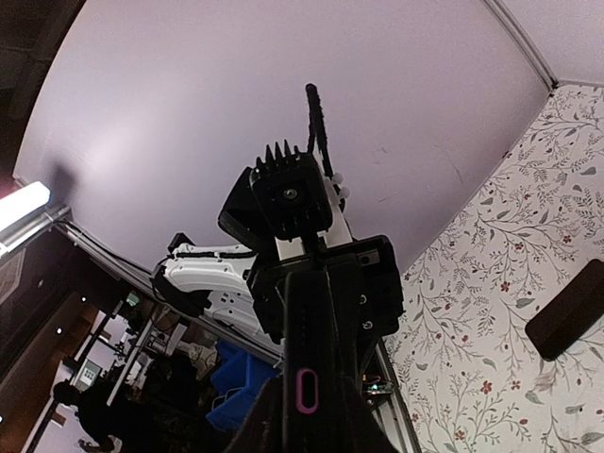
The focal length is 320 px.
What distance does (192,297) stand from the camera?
49.1 cm

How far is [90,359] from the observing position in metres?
2.788

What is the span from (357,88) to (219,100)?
273 mm

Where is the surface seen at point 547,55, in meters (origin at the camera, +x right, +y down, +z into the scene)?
(0.561, -0.389, 0.517)

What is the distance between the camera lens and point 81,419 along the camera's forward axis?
71.04 inches

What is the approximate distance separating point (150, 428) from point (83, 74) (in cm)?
304.4

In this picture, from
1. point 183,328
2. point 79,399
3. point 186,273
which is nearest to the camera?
point 186,273

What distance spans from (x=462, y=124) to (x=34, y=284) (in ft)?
17.015

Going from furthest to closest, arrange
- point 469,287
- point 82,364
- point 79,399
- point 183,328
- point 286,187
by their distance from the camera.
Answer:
point 82,364
point 79,399
point 183,328
point 469,287
point 286,187

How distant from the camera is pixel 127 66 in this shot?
1.759 ft

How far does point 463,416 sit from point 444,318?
186mm

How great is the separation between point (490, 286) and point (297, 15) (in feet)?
1.968

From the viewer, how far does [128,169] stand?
62.3cm

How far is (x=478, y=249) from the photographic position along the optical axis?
53.3 cm

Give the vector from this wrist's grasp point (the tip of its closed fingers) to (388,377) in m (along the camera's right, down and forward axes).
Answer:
(0.154, 0.228, 0.437)

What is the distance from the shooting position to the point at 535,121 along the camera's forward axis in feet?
1.822

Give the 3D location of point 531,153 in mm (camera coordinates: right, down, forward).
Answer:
(463, -145, 529)

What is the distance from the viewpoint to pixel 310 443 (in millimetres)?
62

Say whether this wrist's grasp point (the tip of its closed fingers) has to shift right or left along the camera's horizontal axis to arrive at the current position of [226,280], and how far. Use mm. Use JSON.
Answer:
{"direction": "left", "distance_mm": 98}

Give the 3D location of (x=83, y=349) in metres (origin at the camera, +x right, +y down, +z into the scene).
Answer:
(-2.527, 1.434, 2.916)

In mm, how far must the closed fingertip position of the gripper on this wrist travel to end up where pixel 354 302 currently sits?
81

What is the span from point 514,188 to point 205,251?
0.563 metres

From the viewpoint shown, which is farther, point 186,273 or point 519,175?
point 519,175

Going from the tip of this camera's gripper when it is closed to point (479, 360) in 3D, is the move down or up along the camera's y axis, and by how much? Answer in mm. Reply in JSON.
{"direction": "down", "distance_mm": 149}

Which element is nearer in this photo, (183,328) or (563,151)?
(563,151)

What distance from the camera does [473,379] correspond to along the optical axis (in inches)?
15.25

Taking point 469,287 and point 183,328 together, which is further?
point 183,328
